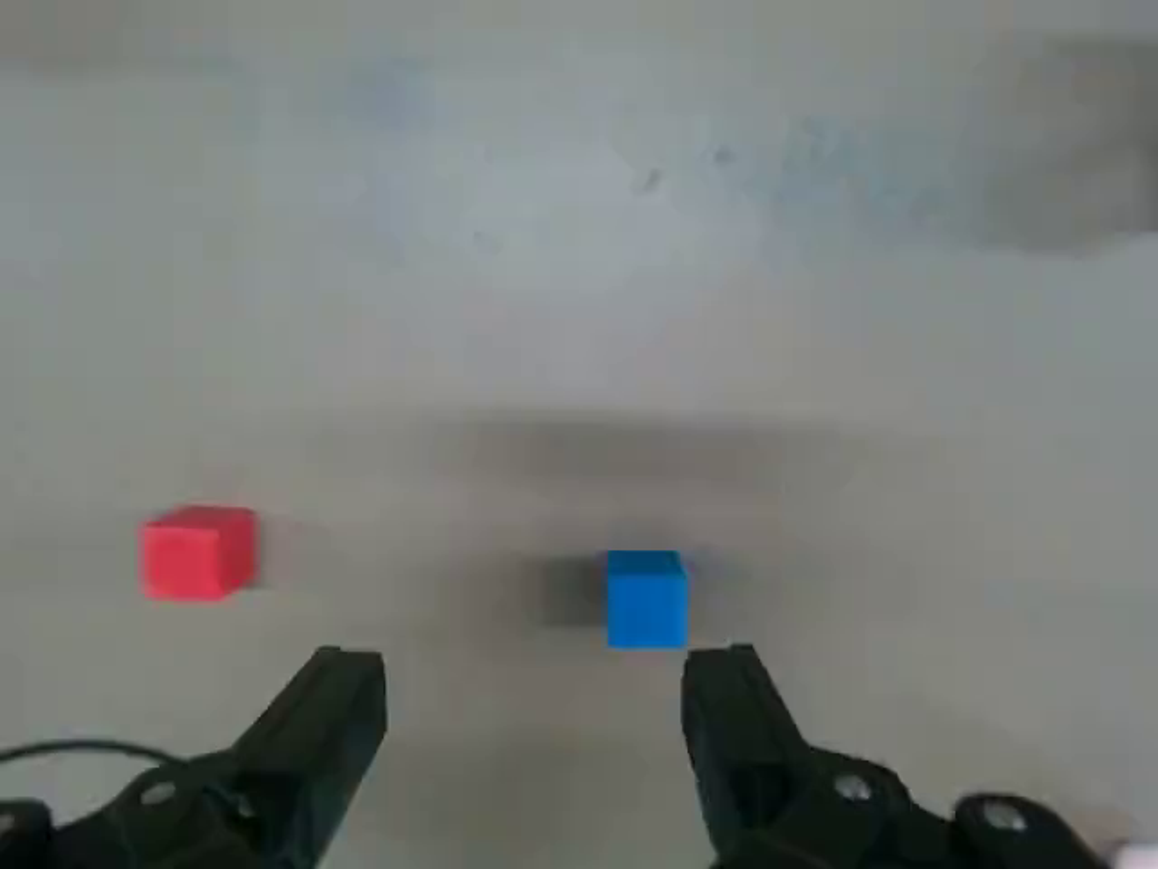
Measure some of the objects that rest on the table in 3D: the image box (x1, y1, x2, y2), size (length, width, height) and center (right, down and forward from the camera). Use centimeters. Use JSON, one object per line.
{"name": "blue cube", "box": [606, 550, 688, 648], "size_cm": [3.4, 3.4, 4.2], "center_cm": [3.0, 7.2, 32.5]}
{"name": "red cube", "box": [139, 505, 257, 601], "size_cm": [3.8, 3.7, 3.6], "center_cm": [-17.5, 5.3, 32.7]}

